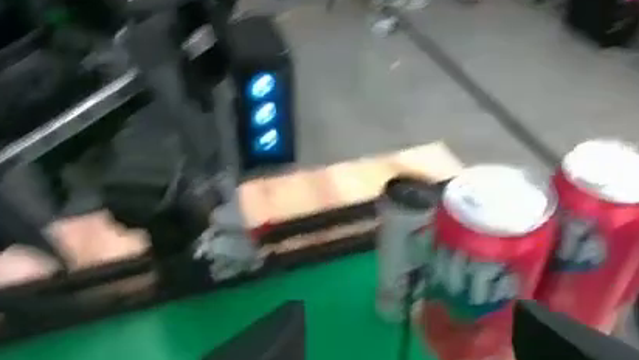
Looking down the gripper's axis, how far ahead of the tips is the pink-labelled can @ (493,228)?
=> 13.6 cm
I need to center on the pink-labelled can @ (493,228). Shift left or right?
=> Right
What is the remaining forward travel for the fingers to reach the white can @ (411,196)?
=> 33.7 cm
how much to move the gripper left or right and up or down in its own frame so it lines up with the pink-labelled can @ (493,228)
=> 4.8 cm right, 2.6 cm down
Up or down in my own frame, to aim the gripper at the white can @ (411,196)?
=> Down
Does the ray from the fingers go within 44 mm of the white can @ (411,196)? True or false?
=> False
